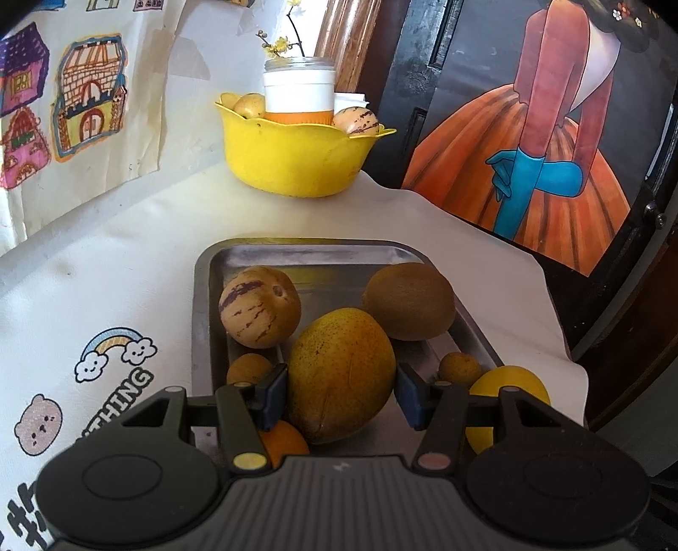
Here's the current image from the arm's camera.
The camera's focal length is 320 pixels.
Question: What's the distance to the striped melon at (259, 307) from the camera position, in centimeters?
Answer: 16.3 cm

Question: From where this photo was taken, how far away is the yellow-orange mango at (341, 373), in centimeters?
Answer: 12.6 cm

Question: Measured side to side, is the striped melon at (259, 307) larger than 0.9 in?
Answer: yes

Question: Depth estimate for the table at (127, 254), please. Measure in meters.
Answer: 0.218 m

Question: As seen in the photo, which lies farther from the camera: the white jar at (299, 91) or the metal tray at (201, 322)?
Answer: the white jar

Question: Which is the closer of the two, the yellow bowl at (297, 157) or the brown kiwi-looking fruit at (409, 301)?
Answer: the brown kiwi-looking fruit

